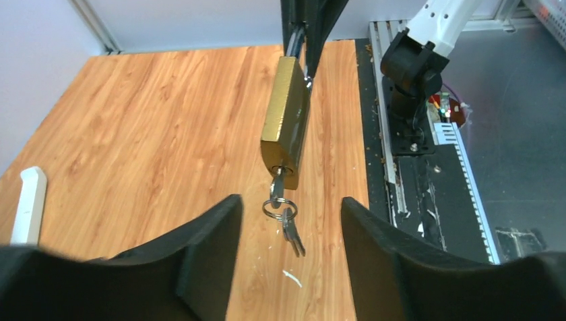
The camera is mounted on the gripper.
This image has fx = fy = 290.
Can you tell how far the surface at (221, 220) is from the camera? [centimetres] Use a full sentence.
Looking through the camera, the surface at (221, 220) is about 10.3 centimetres away.
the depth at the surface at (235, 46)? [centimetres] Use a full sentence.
The range from the camera to the surface at (235, 46) is 81.5 centimetres.
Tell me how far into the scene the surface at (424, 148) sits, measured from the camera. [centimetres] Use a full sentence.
The depth of the surface at (424, 148) is 48.1 centimetres.
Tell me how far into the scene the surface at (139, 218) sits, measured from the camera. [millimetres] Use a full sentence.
The distance from the camera to the surface at (139, 218) is 483 millimetres.
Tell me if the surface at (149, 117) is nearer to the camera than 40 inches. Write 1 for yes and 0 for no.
1
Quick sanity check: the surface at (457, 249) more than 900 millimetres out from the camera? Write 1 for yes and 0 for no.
0
